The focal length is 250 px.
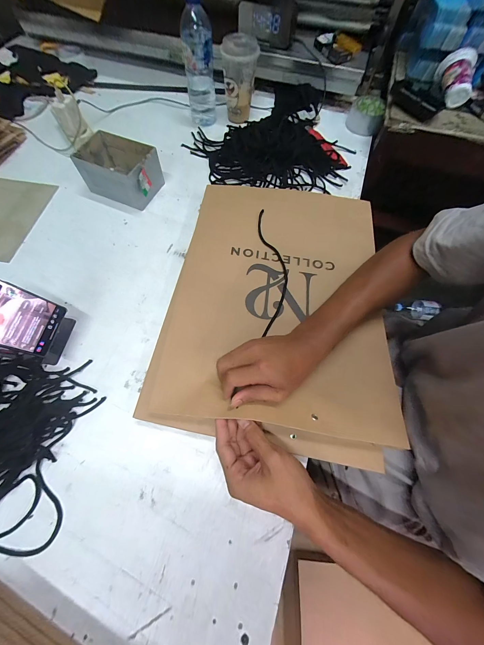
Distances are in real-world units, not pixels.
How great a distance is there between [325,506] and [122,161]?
2.304 ft

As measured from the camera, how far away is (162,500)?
0.330 meters

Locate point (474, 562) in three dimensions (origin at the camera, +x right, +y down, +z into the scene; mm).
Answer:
(212, 216, 250)

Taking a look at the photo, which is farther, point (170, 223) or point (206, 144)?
point (206, 144)

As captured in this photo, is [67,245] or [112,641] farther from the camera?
[67,245]

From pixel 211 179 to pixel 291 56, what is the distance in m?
0.378

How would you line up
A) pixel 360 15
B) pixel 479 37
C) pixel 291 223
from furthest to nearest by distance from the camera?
pixel 360 15 → pixel 479 37 → pixel 291 223

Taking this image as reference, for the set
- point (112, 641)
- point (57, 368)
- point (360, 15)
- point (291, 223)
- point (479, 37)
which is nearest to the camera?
point (112, 641)

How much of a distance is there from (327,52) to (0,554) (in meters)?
1.079

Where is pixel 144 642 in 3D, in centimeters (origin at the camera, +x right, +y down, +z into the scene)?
(-10.6, 33.9, 28.6)

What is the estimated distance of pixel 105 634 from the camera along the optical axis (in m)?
0.287

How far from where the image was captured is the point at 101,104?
640mm

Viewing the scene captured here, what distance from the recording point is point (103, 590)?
29.9cm

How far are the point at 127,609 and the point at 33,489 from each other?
0.178m

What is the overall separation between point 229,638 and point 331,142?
869mm

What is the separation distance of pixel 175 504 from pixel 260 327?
0.258 m

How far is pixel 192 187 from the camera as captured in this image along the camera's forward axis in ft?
1.731

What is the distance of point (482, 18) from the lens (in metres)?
0.470

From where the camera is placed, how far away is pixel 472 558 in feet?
0.826

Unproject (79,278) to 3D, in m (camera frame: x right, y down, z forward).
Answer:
(-0.301, -0.086, 0.438)

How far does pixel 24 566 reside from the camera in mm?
301

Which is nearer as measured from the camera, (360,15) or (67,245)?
(67,245)

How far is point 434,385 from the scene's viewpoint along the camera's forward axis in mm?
314
